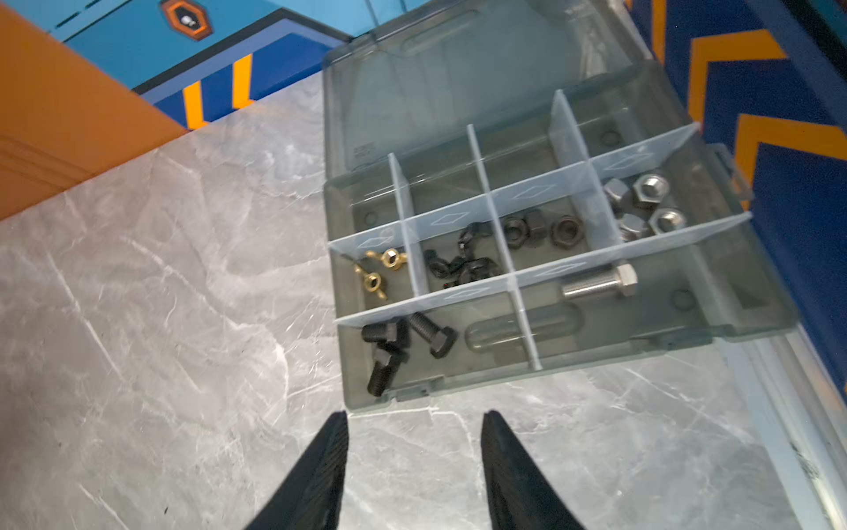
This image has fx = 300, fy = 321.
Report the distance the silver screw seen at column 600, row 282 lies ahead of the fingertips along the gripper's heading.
Close to 13.8 centimetres.

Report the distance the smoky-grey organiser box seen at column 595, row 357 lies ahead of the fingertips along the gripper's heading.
Close to 10.2 centimetres.

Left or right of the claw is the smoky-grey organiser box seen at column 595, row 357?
Going by the photo, right.

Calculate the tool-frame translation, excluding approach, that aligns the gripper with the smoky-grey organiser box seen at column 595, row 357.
Move the gripper 13.6 centimetres to the right and 7.3 centimetres down.

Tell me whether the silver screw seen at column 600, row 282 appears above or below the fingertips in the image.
The silver screw seen at column 600, row 282 appears above the fingertips in the image.

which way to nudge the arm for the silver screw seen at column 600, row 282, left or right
right

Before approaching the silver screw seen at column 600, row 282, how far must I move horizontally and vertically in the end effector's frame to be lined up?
The alignment correction needed for the silver screw seen at column 600, row 282 in the tool frame is 15.0 centimetres to the right and 3.4 centimetres down.

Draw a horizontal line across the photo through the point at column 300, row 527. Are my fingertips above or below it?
The fingertips appear above the point at column 300, row 527 in the photo.

